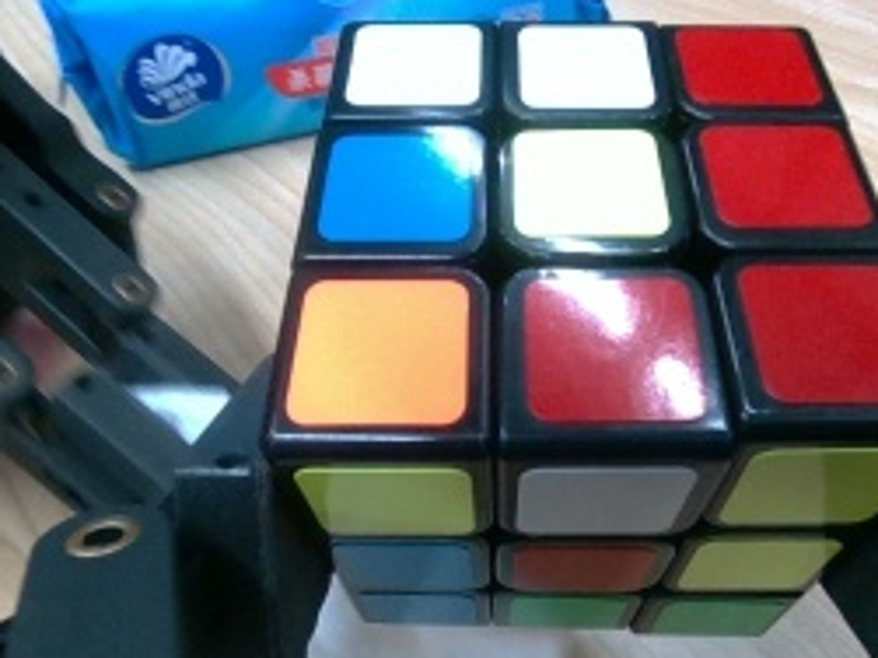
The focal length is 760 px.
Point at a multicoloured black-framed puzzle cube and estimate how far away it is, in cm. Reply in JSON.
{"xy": [617, 400], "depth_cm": 5.5}
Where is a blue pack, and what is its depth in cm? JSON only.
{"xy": [194, 22], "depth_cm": 24.8}
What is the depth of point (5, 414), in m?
0.113
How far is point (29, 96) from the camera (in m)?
0.142
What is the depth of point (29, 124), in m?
0.139
